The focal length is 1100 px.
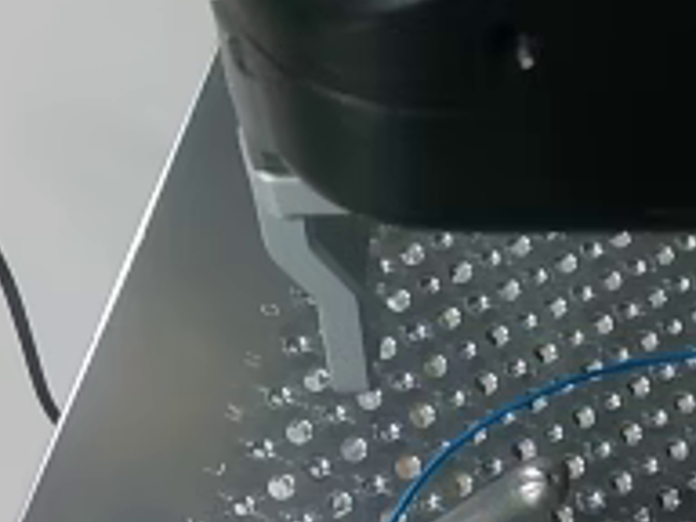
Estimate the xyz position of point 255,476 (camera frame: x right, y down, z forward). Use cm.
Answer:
(-3.1, 7.2, 37.2)

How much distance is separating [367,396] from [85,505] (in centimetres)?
9.9

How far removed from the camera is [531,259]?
427 mm

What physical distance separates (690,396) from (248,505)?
6.96 inches

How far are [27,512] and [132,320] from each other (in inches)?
2.79

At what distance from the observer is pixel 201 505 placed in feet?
1.201

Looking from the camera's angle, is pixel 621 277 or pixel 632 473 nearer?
pixel 632 473

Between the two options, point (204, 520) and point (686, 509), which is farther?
point (686, 509)

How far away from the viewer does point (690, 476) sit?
408 millimetres

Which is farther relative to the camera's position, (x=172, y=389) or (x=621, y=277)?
(x=621, y=277)

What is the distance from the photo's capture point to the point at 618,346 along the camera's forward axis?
420mm

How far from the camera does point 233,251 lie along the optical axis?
40.3 cm

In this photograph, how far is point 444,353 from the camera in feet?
1.325

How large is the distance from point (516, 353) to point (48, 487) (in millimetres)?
169

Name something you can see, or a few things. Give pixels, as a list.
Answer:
- slanted metal post (473, 516)
- thin blue cable (574, 382)

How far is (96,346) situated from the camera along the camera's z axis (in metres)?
0.380

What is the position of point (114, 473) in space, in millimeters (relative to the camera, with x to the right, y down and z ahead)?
(-75, 69, 365)

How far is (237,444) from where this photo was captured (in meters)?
0.376
